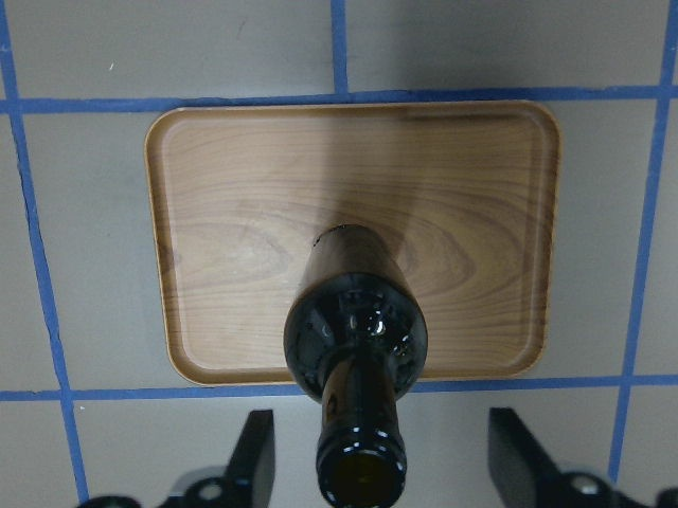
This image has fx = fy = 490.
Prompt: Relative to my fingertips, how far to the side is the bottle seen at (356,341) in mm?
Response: Left by 6 mm.

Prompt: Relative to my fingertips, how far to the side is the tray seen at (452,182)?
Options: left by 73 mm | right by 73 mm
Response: right by 73 mm

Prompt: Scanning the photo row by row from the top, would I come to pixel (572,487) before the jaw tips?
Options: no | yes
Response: no

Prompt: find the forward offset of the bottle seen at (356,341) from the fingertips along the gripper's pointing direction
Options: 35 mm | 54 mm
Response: 54 mm

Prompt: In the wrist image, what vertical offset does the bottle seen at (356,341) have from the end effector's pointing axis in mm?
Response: Up by 15 mm.

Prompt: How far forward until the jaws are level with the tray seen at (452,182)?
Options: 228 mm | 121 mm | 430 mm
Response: 228 mm

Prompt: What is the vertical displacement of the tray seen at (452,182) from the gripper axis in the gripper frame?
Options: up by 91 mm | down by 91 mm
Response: up by 91 mm

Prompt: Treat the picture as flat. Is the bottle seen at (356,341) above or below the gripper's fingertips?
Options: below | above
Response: above

